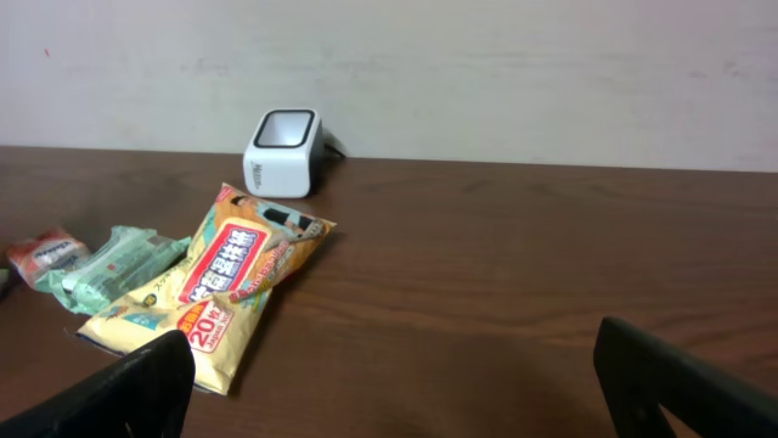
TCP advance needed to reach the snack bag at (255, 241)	230mm
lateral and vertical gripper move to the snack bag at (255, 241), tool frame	left by 114mm, down by 90mm
